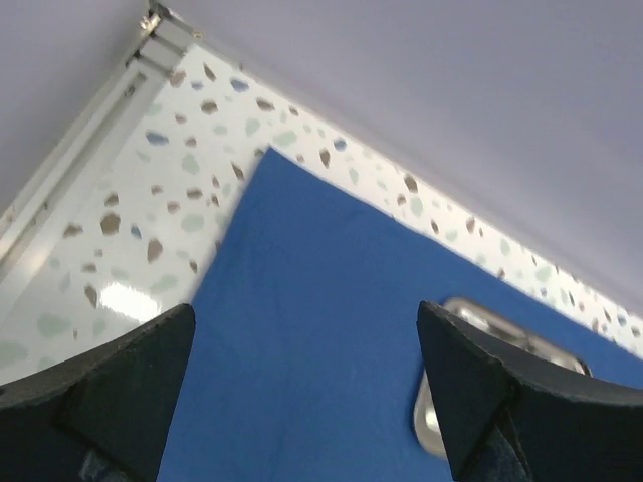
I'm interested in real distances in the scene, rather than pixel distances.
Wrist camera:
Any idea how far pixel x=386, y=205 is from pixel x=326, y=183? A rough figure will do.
~74 mm
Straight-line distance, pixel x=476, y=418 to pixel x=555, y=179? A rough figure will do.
~385 mm
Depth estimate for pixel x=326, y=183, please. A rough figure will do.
~409 mm
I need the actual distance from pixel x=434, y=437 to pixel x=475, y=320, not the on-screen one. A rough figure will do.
~135 mm
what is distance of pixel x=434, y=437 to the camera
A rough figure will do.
~390 mm
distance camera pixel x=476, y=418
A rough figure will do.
~94 mm
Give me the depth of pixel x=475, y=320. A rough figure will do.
~445 mm
